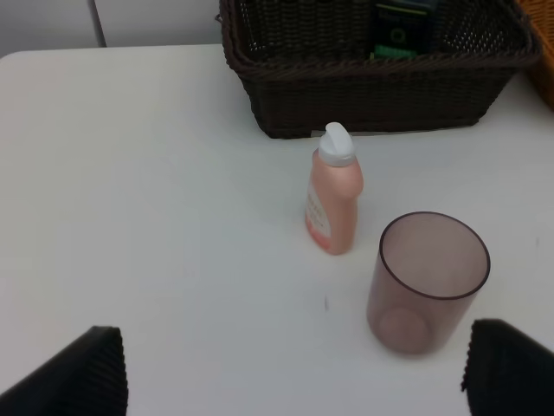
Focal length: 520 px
### Is pixel 178,114 more remote from the camera than the pink bottle at 333,204?
A. No B. Yes
B

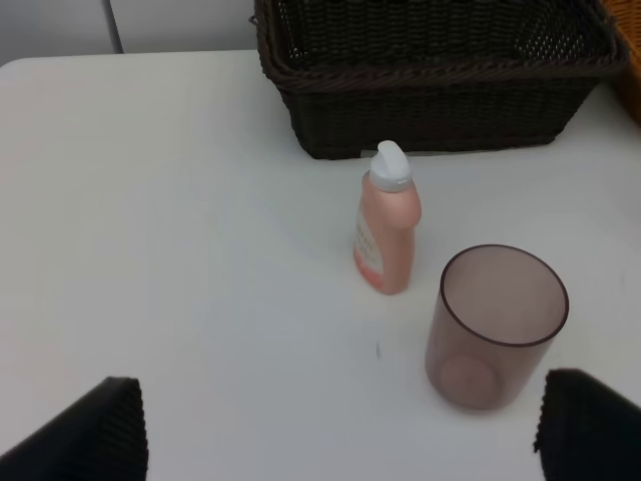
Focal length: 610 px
### Is pixel 295,217 more remote from the camera than the white cap at 391,170?
A. No B. Yes
B

